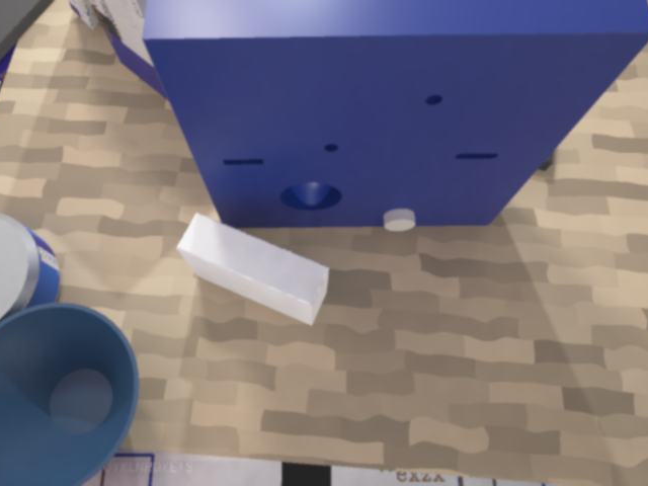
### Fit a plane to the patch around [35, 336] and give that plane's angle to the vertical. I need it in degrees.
31

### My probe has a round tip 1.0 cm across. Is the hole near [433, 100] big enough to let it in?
No

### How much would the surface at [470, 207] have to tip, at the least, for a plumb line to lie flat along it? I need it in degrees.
0

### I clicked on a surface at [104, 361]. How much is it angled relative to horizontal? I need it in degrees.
54

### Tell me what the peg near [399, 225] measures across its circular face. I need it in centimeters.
1.9

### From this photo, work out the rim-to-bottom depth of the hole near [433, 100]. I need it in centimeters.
0.3

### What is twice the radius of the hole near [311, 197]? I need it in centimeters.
3.6

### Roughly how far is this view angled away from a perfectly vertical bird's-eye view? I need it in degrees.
21

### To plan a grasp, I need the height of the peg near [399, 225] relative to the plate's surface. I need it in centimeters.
0.7

